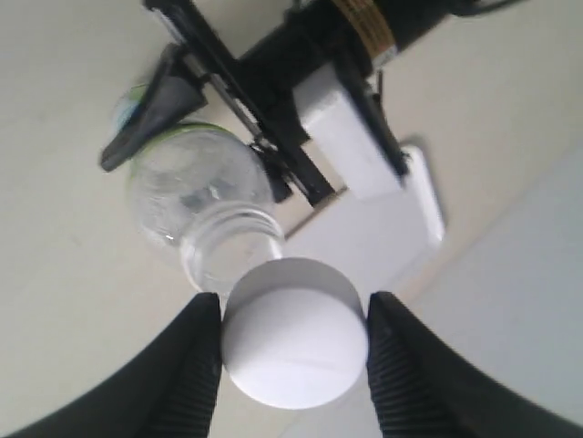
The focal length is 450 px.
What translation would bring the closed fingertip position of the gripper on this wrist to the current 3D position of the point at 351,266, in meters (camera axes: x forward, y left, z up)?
(0.437, -0.075, -0.048)

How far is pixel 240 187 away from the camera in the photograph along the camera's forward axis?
20.7 cm

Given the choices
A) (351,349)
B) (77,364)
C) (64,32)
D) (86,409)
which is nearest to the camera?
(86,409)

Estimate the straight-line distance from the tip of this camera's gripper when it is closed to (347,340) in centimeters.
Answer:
2.0

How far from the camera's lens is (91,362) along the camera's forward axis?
413mm

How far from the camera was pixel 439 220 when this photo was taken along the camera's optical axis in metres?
0.603

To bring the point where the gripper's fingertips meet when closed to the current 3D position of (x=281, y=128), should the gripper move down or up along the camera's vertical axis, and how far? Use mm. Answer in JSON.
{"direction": "up", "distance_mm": 75}

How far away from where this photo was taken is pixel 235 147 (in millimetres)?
220

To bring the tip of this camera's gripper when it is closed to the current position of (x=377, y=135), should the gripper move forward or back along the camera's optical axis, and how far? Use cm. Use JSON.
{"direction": "forward", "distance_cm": 7.6}

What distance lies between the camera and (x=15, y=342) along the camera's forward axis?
37.0 centimetres

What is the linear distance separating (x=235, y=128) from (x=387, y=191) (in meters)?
0.205

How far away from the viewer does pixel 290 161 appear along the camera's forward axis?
276mm

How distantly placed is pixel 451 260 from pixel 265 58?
1.719ft

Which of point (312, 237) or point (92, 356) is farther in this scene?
point (312, 237)

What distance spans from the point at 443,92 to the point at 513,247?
0.918 ft

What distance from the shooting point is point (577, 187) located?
0.689m

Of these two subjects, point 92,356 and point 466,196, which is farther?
point 466,196

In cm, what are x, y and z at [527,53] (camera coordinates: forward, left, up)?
(58.1, -30.5, 18.9)

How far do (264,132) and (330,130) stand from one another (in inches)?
2.82

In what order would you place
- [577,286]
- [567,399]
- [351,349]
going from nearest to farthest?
[351,349]
[567,399]
[577,286]

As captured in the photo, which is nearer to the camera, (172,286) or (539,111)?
(172,286)

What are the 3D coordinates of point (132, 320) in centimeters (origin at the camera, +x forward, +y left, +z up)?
(42.1, 14.6, -11.1)

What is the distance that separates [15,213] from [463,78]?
1.573 feet

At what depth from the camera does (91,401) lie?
69 millimetres

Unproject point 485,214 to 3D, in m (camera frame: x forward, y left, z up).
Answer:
(0.668, -0.289, -0.020)

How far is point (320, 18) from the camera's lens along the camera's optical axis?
23.9 centimetres

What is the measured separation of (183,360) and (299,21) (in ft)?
0.663
